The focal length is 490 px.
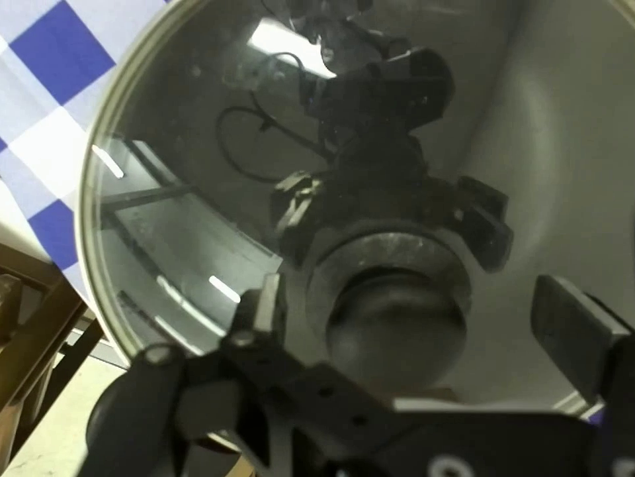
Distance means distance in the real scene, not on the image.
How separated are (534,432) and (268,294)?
0.077 meters

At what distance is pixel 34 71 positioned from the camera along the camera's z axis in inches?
11.10

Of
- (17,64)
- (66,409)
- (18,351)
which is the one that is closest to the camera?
(17,64)

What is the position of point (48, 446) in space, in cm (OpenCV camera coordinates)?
(-80.2, 61.9, 144.6)

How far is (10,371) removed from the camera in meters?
0.530

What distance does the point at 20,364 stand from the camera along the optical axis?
540 mm

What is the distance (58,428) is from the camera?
142.2cm

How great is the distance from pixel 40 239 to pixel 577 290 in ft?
1.061

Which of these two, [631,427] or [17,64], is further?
[17,64]

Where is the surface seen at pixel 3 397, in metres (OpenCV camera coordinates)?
(-0.333, 0.169, 0.515)

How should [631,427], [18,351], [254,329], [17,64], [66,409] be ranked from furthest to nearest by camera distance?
[66,409] → [18,351] → [17,64] → [254,329] → [631,427]

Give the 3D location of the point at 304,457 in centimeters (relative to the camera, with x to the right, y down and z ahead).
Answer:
(-0.3, 4.6, 10.2)

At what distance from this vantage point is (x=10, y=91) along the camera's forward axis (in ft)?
0.942

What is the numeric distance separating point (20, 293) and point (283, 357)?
1.762 feet

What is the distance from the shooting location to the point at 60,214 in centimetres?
31.9

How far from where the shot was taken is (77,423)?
1419mm

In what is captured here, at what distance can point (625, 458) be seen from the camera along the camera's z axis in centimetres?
7.5

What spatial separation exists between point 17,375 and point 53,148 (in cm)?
35.2

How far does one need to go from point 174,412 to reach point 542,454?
0.227ft

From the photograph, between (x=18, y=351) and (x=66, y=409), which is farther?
(x=66, y=409)

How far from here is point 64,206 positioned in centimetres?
31.7

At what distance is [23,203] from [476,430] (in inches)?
12.71

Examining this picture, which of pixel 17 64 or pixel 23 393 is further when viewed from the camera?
pixel 23 393
